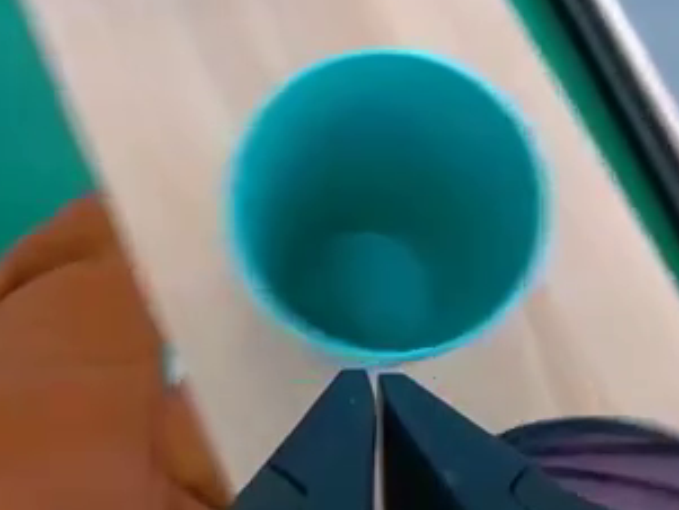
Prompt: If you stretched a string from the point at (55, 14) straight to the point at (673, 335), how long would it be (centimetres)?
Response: ~29.4 cm

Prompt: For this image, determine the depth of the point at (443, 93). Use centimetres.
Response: ~18.6 cm

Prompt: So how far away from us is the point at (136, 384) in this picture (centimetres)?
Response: ~42.0 cm

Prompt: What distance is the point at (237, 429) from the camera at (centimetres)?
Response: ~28.4 cm

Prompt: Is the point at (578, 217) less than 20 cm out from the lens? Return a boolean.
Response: False

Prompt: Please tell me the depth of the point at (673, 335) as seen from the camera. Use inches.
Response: ~11.4 in

